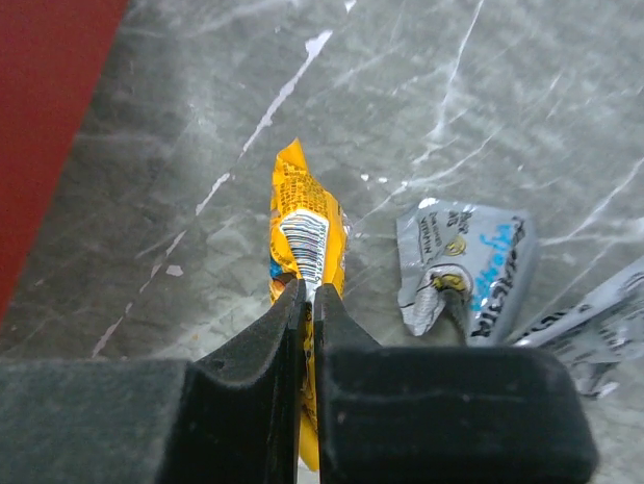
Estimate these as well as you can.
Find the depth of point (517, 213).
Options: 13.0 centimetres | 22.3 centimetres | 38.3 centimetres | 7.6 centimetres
22.3 centimetres

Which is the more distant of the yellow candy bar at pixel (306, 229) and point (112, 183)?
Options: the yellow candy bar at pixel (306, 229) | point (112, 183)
point (112, 183)

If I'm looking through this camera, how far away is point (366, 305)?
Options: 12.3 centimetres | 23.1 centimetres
23.1 centimetres

